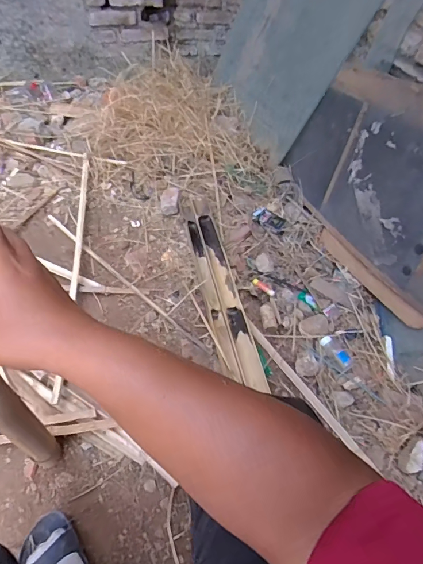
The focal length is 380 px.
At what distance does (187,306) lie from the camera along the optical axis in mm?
1083

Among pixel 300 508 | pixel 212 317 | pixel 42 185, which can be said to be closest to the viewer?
pixel 300 508

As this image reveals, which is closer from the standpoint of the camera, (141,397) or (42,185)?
(141,397)

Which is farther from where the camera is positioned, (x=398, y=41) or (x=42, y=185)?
(x=42, y=185)

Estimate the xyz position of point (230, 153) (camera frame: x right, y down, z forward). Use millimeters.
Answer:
(72, -495, 1465)

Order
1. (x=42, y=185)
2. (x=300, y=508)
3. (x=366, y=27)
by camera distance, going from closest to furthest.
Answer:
(x=300, y=508) → (x=366, y=27) → (x=42, y=185)

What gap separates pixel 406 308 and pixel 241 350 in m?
0.438

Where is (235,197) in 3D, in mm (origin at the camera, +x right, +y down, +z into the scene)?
(86, -296, 1337)

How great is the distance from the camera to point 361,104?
43.41 inches

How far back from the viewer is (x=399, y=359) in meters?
0.991

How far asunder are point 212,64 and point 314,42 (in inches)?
27.67

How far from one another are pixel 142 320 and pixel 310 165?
0.791 metres

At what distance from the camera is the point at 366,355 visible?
39.29 inches

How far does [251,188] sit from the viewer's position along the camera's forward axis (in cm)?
139.3

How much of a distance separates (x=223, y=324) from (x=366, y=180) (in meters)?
0.565

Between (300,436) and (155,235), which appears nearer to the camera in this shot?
(300,436)

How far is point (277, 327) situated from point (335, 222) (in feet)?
1.301

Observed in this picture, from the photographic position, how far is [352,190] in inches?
43.88

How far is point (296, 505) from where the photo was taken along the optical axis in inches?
10.38

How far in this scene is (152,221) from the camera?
1.305 m

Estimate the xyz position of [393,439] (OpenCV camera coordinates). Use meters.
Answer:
(0.418, 0.362, 0.872)

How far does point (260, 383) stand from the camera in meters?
0.927

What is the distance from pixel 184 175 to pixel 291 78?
21.77 inches
